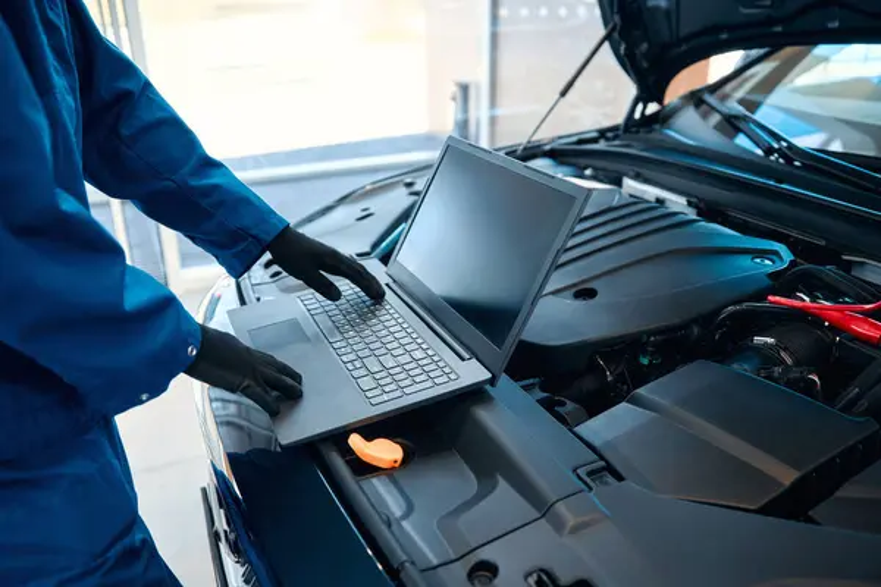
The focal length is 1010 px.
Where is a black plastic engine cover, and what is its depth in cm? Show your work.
Location: (731, 440)
Endpoints: (579, 426), (875, 458)
Size in pixels = √((875 − 579)² + (458 − 426)²) = 298 px
Actual size ≈ 33.3 cm
Distance from the camera = focal length × actual size ÷ size in pixels = 1010 × 33.3 ÷ 298 = 112.9 cm
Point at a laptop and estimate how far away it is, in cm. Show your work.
Location: (426, 300)
Endpoints: (273, 423), (570, 182)
Size in pixels = √((570 − 273)² + (423 − 182)²) = 382 px
Actual size ≈ 48.9 cm
Distance from the camera = focal length × actual size ÷ size in pixels = 1010 × 48.9 ÷ 382 = 129.3 cm
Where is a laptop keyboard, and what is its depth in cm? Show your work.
Location: (378, 347)
Endpoints: (309, 294), (433, 386)
Size in pixels = √((433 − 309)² + (386 − 294)²) = 154 px
Actual size ≈ 20.0 cm
Distance from the camera = focal length × actual size ÷ size in pixels = 1010 × 20.0 ÷ 154 = 131.2 cm
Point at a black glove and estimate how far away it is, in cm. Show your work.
Location: (244, 370)
Endpoints: (198, 349), (301, 395)
Size in pixels = √((301 − 198)² + (395 − 349)²) = 113 px
Actual size ≈ 13.2 cm
Distance from the camera = focal length × actual size ÷ size in pixels = 1010 × 13.2 ÷ 113 = 118.0 cm
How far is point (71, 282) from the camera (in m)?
1.045
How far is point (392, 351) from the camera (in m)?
1.286
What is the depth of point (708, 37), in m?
1.838
